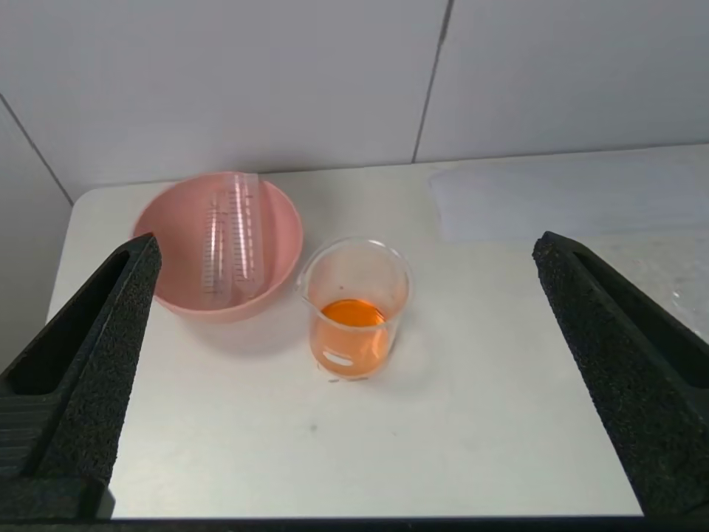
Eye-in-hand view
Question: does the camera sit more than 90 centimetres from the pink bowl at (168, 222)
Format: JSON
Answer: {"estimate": false}

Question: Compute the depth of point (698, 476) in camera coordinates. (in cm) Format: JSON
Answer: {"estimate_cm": 7.3}

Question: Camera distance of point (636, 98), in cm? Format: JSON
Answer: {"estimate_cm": 53.0}

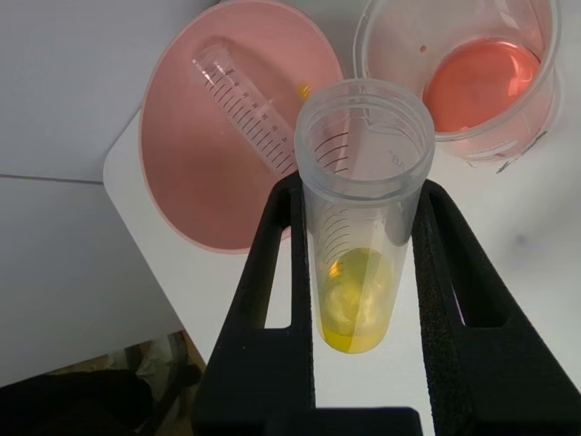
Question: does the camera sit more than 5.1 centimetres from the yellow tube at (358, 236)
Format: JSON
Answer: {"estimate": true}

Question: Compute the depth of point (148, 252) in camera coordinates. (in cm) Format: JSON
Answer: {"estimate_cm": 40.7}

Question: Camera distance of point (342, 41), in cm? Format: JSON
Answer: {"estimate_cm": 30.9}

